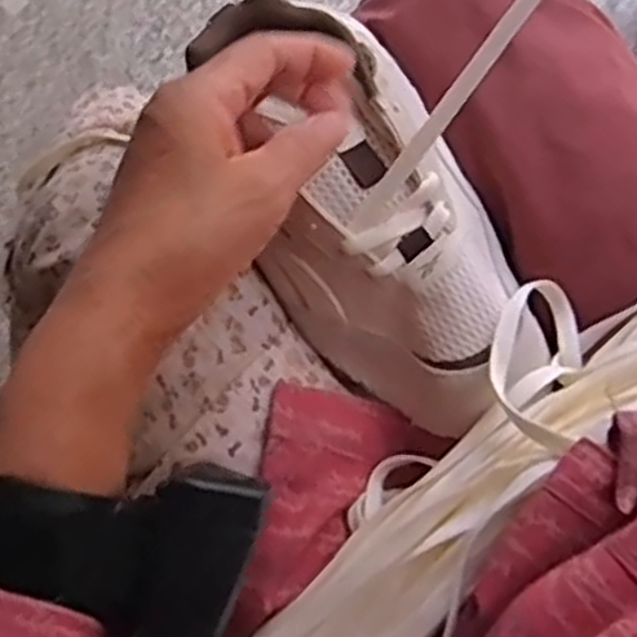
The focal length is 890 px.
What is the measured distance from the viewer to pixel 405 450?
0.414 metres

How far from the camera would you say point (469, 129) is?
41.9 cm

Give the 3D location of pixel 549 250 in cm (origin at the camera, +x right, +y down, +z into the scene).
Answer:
(10.6, -3.3, 41.1)

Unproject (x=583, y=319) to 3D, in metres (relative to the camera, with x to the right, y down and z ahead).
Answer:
(0.118, -0.001, 0.406)

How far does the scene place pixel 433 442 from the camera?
0.411 m

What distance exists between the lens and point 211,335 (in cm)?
40.2

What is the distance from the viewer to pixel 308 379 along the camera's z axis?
0.414 meters

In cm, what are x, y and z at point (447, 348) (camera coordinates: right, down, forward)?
(5.5, 1.1, 39.0)

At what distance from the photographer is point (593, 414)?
0.363 m

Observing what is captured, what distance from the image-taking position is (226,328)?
0.404 metres

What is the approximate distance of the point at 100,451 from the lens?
0.289 m

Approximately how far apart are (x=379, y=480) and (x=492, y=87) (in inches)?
7.33

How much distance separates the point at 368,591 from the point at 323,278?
128 millimetres

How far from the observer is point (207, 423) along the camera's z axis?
1.288ft

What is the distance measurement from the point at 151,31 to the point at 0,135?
19.6 cm

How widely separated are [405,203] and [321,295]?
5.7cm

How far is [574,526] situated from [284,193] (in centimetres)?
15.7
